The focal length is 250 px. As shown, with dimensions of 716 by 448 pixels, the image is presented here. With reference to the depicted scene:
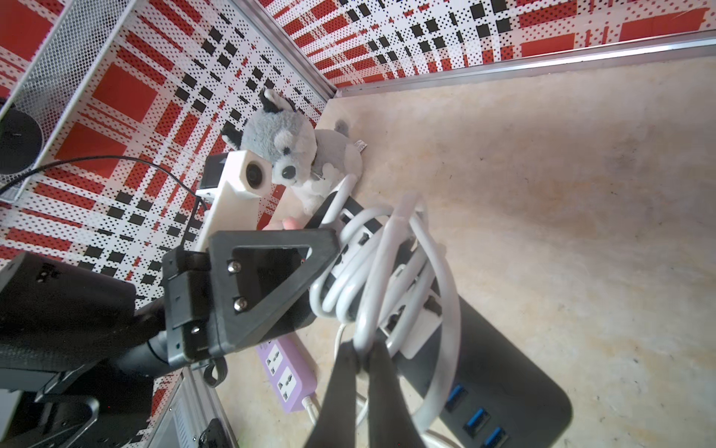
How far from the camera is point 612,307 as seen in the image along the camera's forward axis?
23.5 centimetres

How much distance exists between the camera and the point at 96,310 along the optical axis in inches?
6.20

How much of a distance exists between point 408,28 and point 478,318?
1.666ft

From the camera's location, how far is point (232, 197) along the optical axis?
0.658ft

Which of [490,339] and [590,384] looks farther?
[590,384]

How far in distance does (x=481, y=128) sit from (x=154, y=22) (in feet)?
2.029

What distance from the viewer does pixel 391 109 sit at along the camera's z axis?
1.725ft

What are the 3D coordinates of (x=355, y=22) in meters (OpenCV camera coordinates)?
(-0.009, -0.368, 0.500)

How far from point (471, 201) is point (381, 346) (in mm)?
309

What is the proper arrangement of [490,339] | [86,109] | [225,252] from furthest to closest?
[86,109], [225,252], [490,339]

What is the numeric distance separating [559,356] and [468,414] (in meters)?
0.195

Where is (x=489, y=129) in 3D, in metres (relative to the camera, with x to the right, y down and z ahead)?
(0.193, -0.126, 0.375)

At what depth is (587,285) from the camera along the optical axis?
0.250 meters

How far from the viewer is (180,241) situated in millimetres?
585

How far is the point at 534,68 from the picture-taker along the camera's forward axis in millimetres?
373

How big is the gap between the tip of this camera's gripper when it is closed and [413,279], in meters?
0.052

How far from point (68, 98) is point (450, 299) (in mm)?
614

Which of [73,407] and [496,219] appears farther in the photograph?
[496,219]

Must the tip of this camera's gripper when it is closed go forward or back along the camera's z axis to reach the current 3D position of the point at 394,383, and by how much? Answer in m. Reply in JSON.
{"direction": "back", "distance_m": 0.023}

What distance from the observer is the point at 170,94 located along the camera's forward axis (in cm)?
51.0

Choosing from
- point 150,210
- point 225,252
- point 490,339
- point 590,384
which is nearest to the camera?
point 490,339

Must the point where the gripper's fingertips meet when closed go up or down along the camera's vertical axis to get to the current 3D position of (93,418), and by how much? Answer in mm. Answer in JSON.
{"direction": "down", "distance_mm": 77}

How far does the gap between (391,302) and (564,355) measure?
22.6cm

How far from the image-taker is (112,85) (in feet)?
1.483

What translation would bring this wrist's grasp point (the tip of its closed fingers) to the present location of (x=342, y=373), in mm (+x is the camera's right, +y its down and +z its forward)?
(-6, -7, -19)

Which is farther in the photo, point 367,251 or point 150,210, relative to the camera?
point 150,210

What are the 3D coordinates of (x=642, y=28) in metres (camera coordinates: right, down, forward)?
(0.354, -0.224, 0.314)
